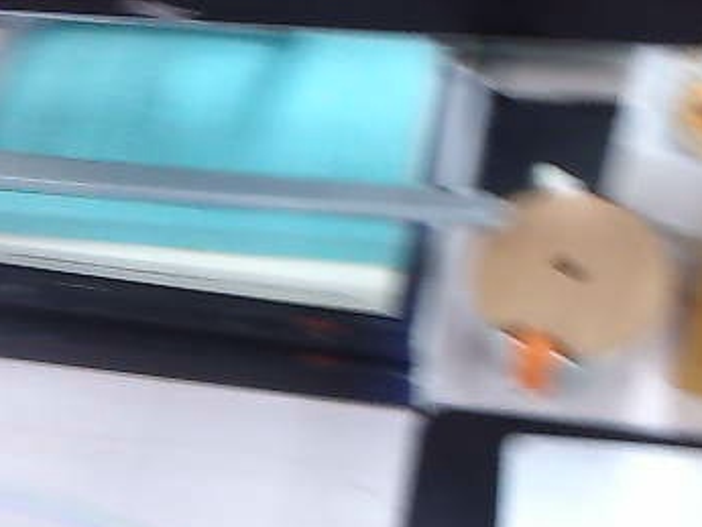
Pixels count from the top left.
Depth to the point at x=587, y=259, please.
About 481 millimeters.
Looking at this photo, what's the depth of the point at x=434, y=194?
About 487 millimeters.
From this vantage point, how far off is the point at x=660, y=287?
About 469 millimeters.
From where this photo was taken, how far away is the point at x=491, y=273?
About 482 millimeters.
Give the 3D distance separating the point at x=351, y=82 and the point at x=491, y=273.
About 144 millimeters.
how far away is the point at x=131, y=251 from the camera in this shot
About 516 millimeters.
Estimate the distance between the camera and the point at x=351, y=82.
About 538 millimeters.
the depth at the point at x=357, y=497?
About 501 millimeters.
